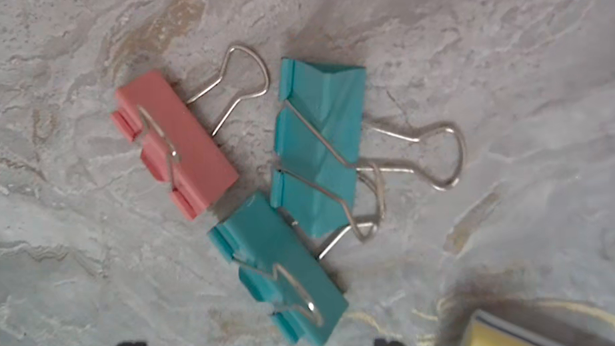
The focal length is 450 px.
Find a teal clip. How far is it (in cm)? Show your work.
Pixel: (282, 275)
Edge pixels: (234, 212), (328, 337)
Apparent size = √((328 − 234)² + (337 − 212)²) = 156 px
True size ≈ 5.2 cm
Distance from the camera = focal length × true size ÷ apparent size = 450 × 5.2 ÷ 156 = 15.0 cm
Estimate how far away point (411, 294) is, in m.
0.157
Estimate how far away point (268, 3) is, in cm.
15.8
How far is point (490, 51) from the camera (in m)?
0.136
